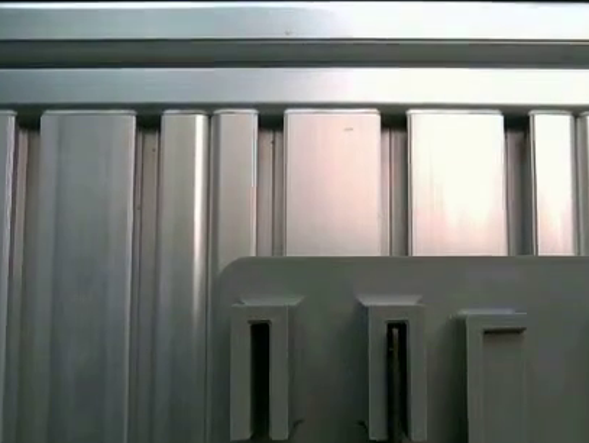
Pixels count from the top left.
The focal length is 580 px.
1. Tell me the distance from the camera to the flat grey plastic fixture plate seen at (x=562, y=284). Answer in a sentence.
From the viewpoint of this photo, the flat grey plastic fixture plate seen at (x=562, y=284) is 16.9 cm away.
2. Depth to the grey slotted block seen at (x=375, y=372), please. Answer in a sentence.
The grey slotted block seen at (x=375, y=372) sits 15.4 cm from the camera.
3. Where along the depth axis is the spot at pixel (x=107, y=407), counting from the camera? Answer in a sentence.
The spot at pixel (x=107, y=407) has a depth from the camera of 17.7 cm.
4. what is distance between the grey slotted block seen at (x=375, y=372) and the flat grey plastic fixture plate seen at (x=562, y=284)
Answer in a sentence.
The vector from the grey slotted block seen at (x=375, y=372) to the flat grey plastic fixture plate seen at (x=562, y=284) has a length of 6.5 cm.
5. Judge whether the spot at pixel (x=379, y=109) lies more than 13 cm away from the camera.
Yes.
6. what is distance of the spot at pixel (x=514, y=146) to the camera
Answer in a sentence.
The spot at pixel (x=514, y=146) has a depth from the camera of 18.5 cm.
7. For this image, determine the depth of the spot at pixel (x=518, y=62). Answer in a sentence.
In this image, the depth of the spot at pixel (x=518, y=62) is roughly 18.6 cm.
8. closest to cam between the spot at pixel (x=413, y=314) and the spot at pixel (x=139, y=407)? Answer in a sentence.
In this photo, of the spot at pixel (x=413, y=314) and the spot at pixel (x=139, y=407), the one closer to the camera is the spot at pixel (x=413, y=314).
